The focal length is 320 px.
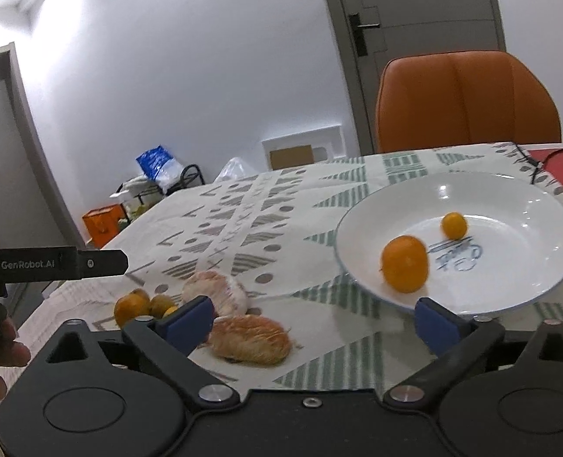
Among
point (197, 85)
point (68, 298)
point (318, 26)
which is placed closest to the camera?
point (68, 298)

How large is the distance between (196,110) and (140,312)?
178.6 centimetres

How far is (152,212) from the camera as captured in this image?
0.606 meters

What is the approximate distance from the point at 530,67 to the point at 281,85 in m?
1.274

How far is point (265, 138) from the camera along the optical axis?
1814 mm

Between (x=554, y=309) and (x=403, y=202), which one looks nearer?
(x=554, y=309)

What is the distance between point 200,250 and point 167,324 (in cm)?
29.4

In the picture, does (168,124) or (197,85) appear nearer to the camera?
(197,85)

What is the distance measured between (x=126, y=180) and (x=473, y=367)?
2506 millimetres

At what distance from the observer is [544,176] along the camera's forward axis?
0.967ft

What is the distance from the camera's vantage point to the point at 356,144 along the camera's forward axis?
1693 millimetres

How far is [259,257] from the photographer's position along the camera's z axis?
34.2 centimetres

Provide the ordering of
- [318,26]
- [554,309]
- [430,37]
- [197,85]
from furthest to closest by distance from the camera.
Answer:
1. [197,85]
2. [318,26]
3. [430,37]
4. [554,309]

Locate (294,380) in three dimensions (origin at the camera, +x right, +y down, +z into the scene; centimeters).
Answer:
(0.7, 10.0, 19.9)

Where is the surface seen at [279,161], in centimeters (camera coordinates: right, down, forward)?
(-1.4, -37.5, 180.9)

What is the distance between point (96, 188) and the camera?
2353mm

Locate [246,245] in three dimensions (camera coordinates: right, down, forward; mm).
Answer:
(-39, 19, 364)

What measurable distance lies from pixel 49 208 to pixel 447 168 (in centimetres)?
291.5

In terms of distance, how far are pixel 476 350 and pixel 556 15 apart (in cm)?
133.6

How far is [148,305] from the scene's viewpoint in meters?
0.285

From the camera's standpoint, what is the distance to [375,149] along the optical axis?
1.666 metres

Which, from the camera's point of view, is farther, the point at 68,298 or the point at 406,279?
the point at 68,298

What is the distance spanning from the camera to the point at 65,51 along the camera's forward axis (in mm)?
1807
